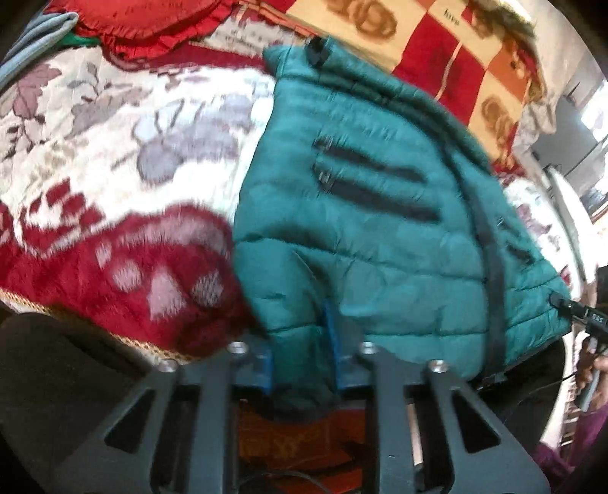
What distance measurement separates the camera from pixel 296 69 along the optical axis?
0.757ft

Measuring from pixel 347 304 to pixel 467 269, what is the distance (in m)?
0.115

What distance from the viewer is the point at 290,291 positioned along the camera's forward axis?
10.8 cm

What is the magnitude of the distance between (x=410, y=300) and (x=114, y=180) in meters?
0.232

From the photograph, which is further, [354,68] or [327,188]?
[354,68]

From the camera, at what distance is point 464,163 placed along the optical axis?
11.04 inches

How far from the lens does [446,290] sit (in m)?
0.143

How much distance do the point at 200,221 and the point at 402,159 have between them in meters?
0.181

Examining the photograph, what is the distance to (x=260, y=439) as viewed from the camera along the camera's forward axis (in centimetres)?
38.3

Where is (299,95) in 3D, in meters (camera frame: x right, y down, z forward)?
(-0.001, -0.156, 0.201)

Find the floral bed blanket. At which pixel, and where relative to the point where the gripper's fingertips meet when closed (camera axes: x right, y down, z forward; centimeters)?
(114,160), offset (-15.8, -11.0, 1.1)

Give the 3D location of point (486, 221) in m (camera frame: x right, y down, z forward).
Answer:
(0.213, -0.031, 0.206)

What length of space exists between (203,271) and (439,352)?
16.3 centimetres

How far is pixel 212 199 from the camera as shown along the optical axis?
14.3 centimetres

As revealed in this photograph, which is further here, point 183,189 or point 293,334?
point 183,189

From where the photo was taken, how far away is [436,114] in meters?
0.269

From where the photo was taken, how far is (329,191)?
14.9 centimetres

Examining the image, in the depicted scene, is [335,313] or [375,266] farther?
[375,266]
